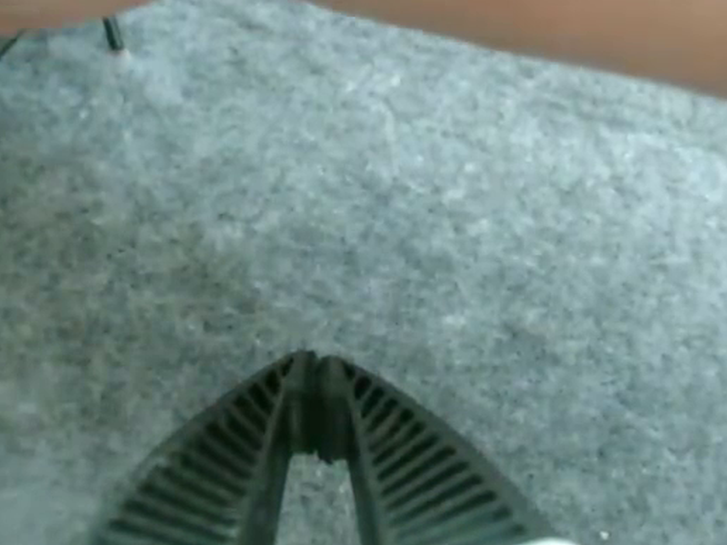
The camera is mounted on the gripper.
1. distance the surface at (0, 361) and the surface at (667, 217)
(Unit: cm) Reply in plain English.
I'd say 17.0 centimeters.
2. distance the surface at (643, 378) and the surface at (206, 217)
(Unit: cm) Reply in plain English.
I'd say 11.8 centimeters.
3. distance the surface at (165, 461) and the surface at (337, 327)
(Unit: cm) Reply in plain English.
I'd say 6.4 centimeters.
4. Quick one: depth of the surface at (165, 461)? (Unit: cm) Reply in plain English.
Roughly 9.4 centimeters.
